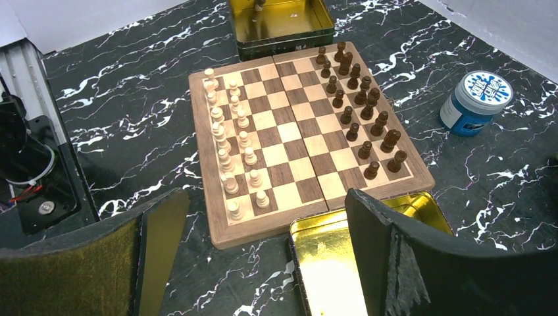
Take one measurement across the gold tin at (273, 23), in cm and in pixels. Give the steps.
Actual span ~ 17.9 cm
Opposite edges: (234, 31), (328, 12)
Apparent span = sqrt((328 - 234)**2 + (31 - 12)**2) = 96 px
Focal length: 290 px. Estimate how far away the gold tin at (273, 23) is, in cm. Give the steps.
Depth = focal length * actual span / apparent span = 290 * 17.9 / 96 = 54.1 cm
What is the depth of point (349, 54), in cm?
43.3
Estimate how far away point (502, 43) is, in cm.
51.6
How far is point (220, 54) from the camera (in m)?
0.525
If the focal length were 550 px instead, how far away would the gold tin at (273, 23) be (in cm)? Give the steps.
Depth = focal length * actual span / apparent span = 550 * 17.9 / 96 = 102.6 cm
